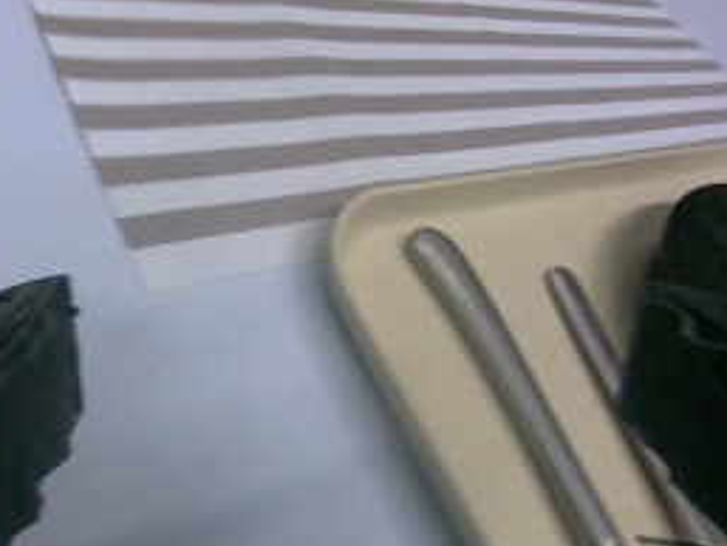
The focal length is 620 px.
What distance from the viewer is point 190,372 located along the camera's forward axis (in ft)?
0.500

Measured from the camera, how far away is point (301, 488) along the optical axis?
0.486 ft

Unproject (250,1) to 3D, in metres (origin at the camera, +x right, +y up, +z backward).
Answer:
(-0.049, 0.116, -0.260)

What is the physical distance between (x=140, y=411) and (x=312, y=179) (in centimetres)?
10.3

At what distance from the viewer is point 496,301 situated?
0.697 ft

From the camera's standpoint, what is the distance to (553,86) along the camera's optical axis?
1.090 feet

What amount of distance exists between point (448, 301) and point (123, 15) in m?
0.157

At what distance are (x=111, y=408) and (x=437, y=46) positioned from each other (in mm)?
238

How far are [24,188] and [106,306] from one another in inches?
1.71

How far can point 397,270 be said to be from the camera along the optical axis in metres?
0.199

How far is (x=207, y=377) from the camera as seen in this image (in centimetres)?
15.3

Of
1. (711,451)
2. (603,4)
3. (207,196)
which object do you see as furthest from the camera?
(603,4)

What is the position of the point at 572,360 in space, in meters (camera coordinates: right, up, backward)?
(0.069, -0.029, -0.212)

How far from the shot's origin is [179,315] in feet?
0.525

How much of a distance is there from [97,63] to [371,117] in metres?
0.105

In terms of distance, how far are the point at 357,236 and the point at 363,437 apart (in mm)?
65

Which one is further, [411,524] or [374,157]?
[374,157]

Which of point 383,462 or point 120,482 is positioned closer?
point 120,482

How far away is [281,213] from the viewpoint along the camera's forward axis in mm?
197

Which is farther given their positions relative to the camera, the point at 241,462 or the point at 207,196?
the point at 207,196

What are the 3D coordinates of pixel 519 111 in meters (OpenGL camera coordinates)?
(0.072, 0.076, -0.301)

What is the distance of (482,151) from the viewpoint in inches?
10.53

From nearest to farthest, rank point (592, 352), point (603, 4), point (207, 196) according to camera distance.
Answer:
point (207, 196), point (592, 352), point (603, 4)
